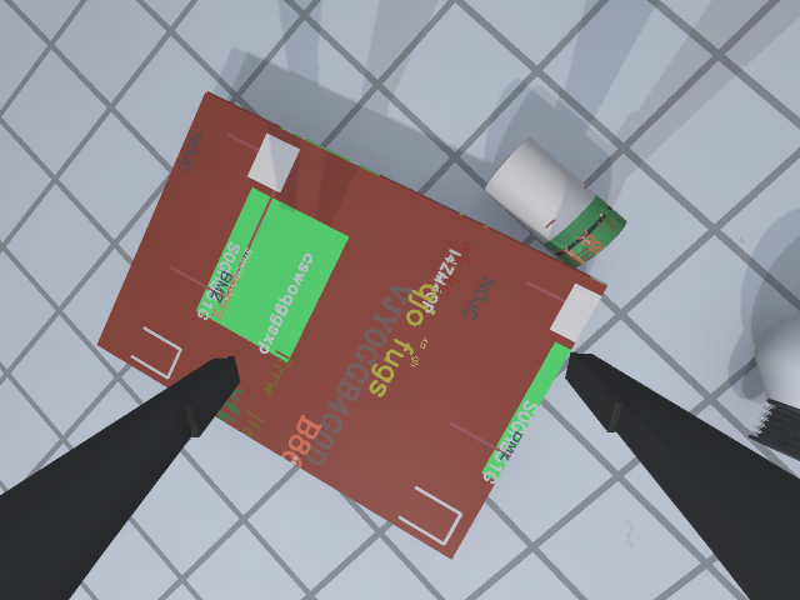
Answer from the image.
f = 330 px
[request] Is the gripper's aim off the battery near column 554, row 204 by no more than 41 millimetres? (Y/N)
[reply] N
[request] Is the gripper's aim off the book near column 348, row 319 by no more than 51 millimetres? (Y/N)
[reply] Y
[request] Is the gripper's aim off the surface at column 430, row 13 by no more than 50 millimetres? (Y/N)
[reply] N
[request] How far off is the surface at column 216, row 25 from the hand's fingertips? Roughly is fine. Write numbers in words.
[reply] one hundred ninety-seven millimetres
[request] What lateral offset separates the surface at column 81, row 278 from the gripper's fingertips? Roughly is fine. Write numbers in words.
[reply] left one hundred seventy-six millimetres
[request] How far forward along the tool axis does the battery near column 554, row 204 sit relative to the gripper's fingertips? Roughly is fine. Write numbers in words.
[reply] forty-two millimetres
